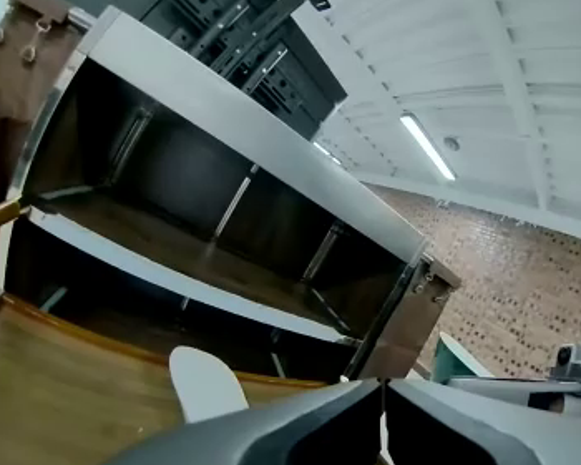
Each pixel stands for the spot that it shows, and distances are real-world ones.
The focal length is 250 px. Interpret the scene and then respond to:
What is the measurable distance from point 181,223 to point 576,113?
324.7 centimetres

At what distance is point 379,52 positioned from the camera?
9.094 feet

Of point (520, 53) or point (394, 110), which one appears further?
point (394, 110)

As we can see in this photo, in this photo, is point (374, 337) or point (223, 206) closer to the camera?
point (374, 337)

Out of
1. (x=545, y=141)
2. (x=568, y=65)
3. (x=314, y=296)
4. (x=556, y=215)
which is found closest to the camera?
(x=314, y=296)

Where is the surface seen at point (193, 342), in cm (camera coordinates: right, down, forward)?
(-32.4, 33.6, 78.4)

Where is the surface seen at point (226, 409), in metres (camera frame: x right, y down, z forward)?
(-0.112, 0.254, 0.337)

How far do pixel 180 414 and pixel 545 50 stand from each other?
3015 millimetres

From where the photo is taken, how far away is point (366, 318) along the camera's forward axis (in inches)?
23.56

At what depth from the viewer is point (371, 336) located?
565 mm

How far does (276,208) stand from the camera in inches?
35.37

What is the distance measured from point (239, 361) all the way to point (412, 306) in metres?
0.587

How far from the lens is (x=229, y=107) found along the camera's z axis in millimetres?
387

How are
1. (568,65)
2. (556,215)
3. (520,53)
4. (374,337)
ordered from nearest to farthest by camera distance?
(374,337)
(568,65)
(520,53)
(556,215)

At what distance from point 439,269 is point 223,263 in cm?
57.4

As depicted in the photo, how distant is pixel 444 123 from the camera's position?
303.8 cm

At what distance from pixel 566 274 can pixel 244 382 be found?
397.6cm

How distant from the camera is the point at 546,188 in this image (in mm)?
2296

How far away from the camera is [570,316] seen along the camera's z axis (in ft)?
5.567

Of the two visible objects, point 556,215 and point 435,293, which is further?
point 556,215

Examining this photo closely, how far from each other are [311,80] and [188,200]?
2.668 ft

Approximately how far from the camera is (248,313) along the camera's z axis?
508 millimetres

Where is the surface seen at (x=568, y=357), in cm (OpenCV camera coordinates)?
(22.7, 10.7, 10.8)
